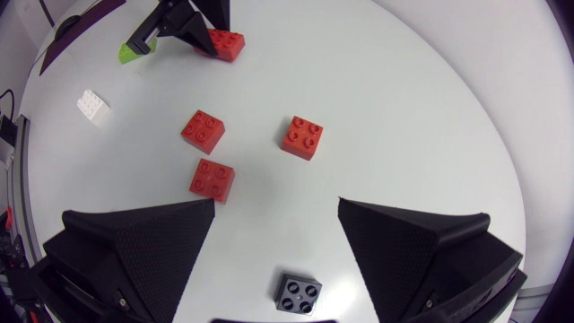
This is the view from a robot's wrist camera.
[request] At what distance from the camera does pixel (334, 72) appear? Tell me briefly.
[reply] Roughly 25.4 cm.
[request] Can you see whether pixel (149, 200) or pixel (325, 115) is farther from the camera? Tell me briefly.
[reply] It's pixel (325, 115).
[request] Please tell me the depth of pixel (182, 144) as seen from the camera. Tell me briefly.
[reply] About 19.6 cm from the camera.
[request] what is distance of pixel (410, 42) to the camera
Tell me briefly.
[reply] About 32.6 cm.
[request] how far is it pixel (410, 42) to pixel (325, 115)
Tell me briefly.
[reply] Roughly 31.7 cm in a straight line.
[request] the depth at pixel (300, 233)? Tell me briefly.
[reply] 17.5 cm, roughly.
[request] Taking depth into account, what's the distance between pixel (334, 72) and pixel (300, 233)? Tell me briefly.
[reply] ~20.5 cm
